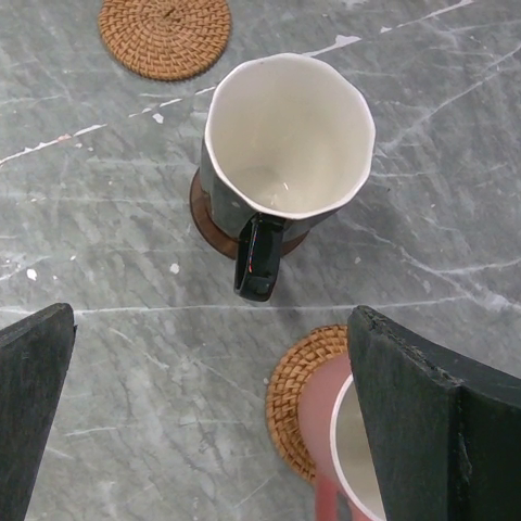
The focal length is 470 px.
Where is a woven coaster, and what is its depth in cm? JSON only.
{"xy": [163, 35], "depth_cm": 35.3}
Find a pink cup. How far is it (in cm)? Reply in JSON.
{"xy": [332, 429], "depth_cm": 20.6}
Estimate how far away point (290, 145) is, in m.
0.294
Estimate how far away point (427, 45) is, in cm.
38.2
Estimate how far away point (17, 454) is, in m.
0.111
